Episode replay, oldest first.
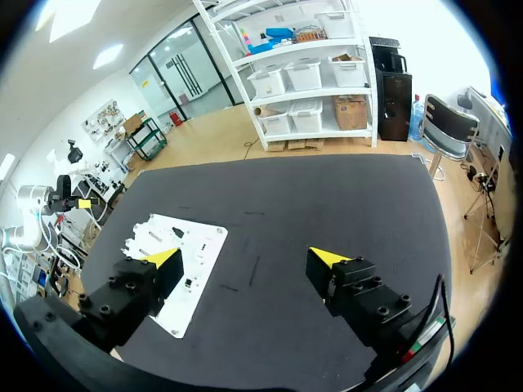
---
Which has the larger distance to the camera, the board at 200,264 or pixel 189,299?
the board at 200,264

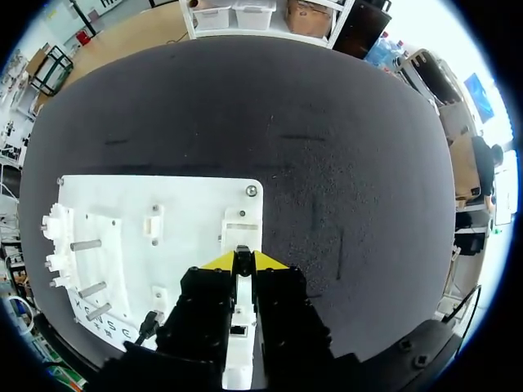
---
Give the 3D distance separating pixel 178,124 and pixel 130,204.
0.094 m

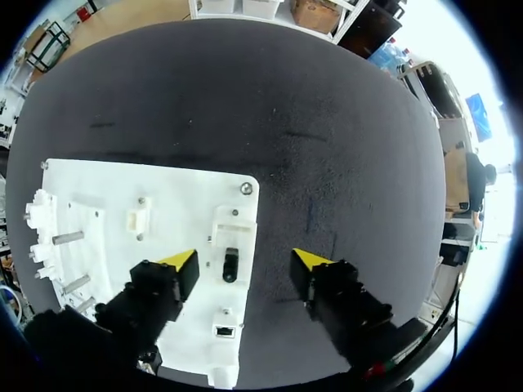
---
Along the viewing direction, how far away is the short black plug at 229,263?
0.094 m

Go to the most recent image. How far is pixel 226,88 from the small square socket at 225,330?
0.216 m

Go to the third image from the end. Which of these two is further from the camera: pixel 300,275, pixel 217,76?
pixel 217,76

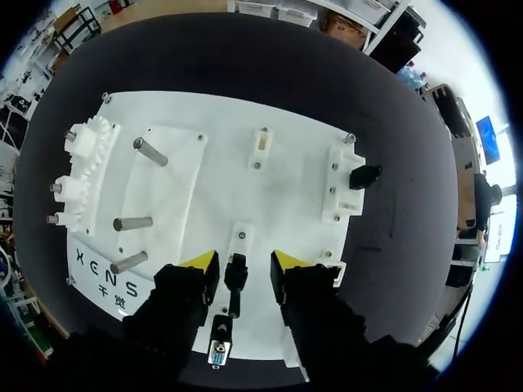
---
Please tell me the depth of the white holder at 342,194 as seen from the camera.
0.122 m

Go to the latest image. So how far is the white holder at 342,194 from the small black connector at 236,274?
0.096 m

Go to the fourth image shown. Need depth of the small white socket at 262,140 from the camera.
0.128 m

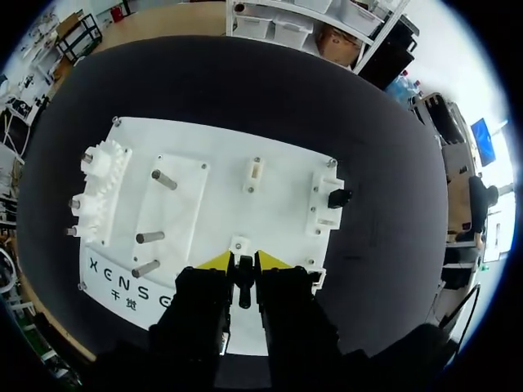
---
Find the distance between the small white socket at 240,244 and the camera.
0.159 m

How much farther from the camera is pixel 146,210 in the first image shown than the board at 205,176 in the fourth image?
0.404 m

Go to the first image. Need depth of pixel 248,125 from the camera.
2.222 m

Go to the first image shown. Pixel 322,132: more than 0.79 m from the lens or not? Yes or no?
yes

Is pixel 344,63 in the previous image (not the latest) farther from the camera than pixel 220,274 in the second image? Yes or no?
yes

